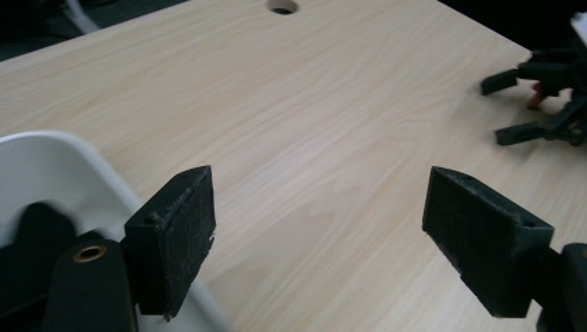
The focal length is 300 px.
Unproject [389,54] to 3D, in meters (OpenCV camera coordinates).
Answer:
(0.139, -0.158, 0.425)

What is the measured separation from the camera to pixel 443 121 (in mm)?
362

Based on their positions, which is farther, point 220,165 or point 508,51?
point 508,51

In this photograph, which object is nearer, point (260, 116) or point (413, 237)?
point (413, 237)

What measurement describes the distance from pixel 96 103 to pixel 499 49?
1.862 ft

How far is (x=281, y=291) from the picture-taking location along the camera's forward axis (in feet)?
0.764

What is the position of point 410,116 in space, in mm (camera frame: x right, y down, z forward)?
(142, -58, 359)

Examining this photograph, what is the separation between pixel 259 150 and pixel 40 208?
0.178 m

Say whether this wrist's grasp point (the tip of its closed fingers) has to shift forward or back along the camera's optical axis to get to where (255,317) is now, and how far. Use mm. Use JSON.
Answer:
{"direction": "forward", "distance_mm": 108}

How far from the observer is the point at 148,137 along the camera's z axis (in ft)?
0.972

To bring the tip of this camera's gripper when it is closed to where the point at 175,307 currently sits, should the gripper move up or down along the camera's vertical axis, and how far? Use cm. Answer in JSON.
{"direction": "down", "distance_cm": 2.6}

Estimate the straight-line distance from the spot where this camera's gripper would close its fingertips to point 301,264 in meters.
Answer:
0.153

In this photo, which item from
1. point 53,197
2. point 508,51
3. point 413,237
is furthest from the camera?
point 508,51

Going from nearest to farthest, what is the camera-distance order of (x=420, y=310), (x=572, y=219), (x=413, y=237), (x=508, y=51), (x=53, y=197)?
(x=53, y=197)
(x=420, y=310)
(x=413, y=237)
(x=572, y=219)
(x=508, y=51)

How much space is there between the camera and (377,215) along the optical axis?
28.0 centimetres

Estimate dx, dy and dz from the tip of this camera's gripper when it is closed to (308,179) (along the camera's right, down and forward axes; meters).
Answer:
(0.005, 0.007, 0.180)

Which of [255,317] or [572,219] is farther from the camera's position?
[572,219]

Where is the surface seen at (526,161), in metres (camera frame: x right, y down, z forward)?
(0.271, -0.005, 0.343)

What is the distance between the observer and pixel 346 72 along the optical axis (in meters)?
0.389

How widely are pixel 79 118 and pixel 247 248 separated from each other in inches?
8.53

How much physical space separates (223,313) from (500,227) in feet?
0.667

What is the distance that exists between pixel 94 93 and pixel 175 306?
328mm

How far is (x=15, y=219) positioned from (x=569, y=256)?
285mm

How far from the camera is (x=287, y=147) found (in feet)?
1.019

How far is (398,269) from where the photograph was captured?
0.834 ft

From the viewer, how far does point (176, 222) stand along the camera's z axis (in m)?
0.069

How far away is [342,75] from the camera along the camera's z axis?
386mm
